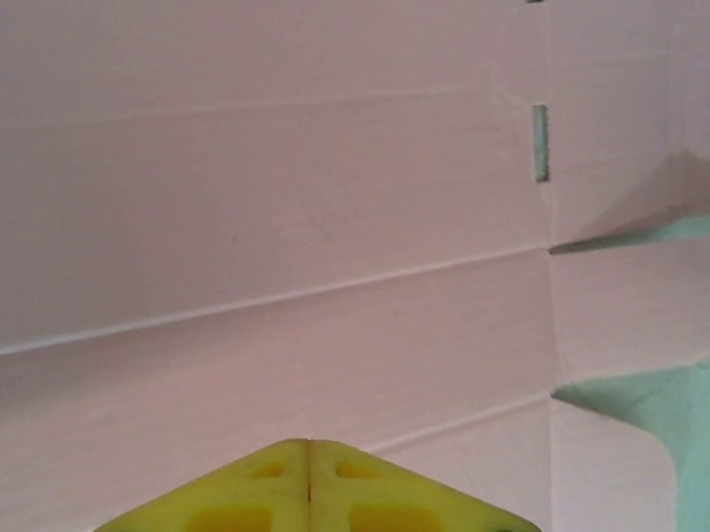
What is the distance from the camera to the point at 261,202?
12.5 cm

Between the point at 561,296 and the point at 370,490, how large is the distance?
0.109 meters

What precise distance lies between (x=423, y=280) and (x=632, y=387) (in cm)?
8.4

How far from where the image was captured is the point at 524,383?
0.164 meters

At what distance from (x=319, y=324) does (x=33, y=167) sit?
69 mm

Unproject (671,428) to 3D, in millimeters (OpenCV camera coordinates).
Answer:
(100, 52, 193)

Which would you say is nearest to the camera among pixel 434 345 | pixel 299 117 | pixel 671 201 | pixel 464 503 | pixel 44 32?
pixel 464 503

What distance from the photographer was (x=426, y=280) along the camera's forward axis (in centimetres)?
14.5

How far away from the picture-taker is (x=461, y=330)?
152 millimetres

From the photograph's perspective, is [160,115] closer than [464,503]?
No

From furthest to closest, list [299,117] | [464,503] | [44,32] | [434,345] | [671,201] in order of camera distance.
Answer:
[671,201] > [434,345] > [299,117] > [44,32] > [464,503]

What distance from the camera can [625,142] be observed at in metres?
0.168

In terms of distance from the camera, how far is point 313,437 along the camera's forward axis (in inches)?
5.42

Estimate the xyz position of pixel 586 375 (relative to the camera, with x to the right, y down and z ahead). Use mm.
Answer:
(67, 32, 173)

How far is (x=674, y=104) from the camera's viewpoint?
174mm

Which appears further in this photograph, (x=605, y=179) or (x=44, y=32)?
(x=605, y=179)

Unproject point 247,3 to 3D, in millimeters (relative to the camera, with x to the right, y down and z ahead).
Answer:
(-23, -55, 118)

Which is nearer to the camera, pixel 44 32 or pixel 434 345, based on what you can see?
pixel 44 32

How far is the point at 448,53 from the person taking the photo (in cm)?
14.0

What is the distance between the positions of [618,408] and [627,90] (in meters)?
0.093

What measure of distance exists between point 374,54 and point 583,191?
0.072 m

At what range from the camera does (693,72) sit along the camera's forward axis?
0.576ft

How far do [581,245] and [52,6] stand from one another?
0.467 feet
